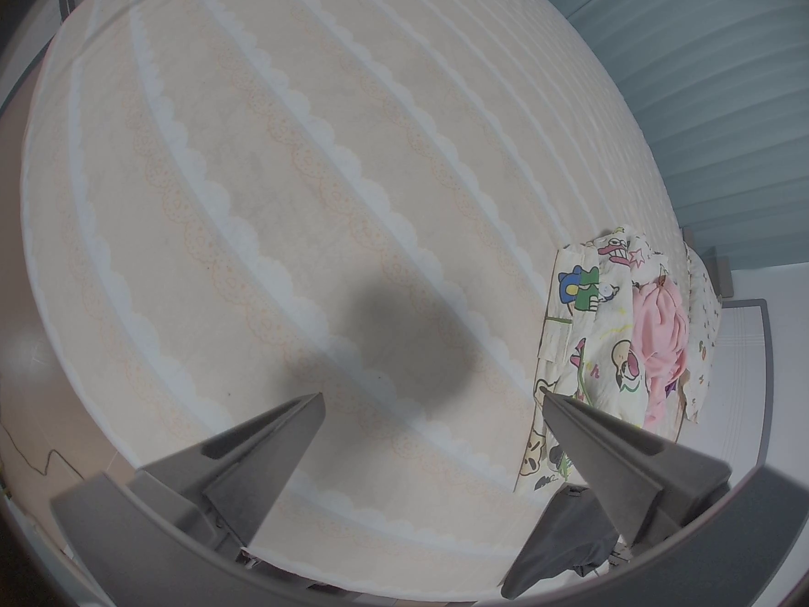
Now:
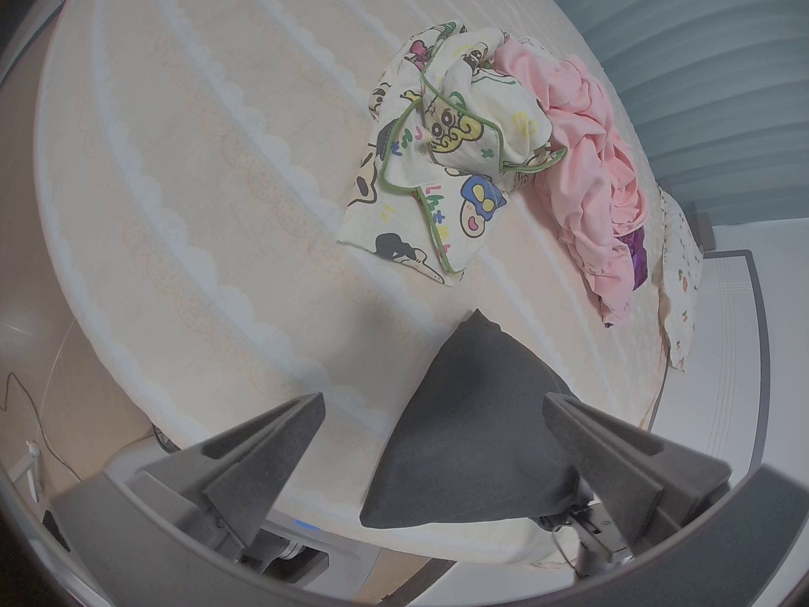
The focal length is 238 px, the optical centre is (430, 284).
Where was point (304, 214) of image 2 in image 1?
[499, 490]
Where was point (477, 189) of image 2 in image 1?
hidden
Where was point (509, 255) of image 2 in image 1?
hidden
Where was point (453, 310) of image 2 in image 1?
[558, 488]
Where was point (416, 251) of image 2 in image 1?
[550, 477]
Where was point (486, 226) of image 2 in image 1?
hidden
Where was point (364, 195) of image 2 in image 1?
[533, 469]
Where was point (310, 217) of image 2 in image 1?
[502, 489]
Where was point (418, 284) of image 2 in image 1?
[545, 487]
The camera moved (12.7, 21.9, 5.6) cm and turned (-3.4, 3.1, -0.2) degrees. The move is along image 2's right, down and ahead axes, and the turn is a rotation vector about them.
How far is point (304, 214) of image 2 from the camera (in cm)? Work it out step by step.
Match in image 1: (499, 490)
Lens distortion: too large to triangulate
Depth ~ 12.8 cm
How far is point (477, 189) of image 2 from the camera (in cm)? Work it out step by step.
Match in image 1: hidden, so can't triangulate
Depth ~ 15.8 cm
